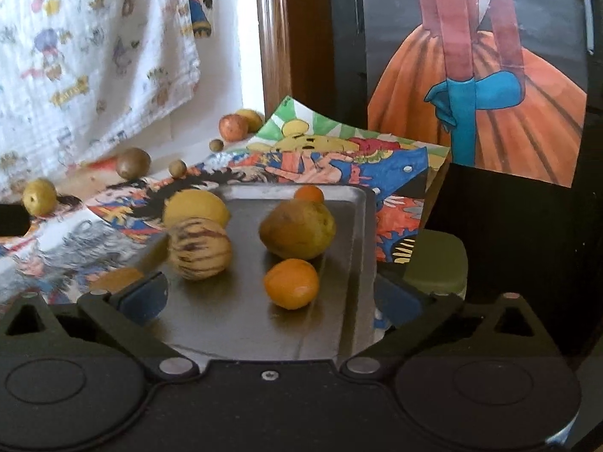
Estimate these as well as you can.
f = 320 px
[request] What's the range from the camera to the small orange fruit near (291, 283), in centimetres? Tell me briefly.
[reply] 20.6 centimetres from the camera.
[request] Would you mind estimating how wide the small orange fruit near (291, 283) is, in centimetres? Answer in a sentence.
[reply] It measures about 3.7 centimetres.
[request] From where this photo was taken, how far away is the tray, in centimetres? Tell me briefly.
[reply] Approximately 21.5 centimetres.
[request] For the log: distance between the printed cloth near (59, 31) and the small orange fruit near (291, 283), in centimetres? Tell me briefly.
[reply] Just about 48.2 centimetres.
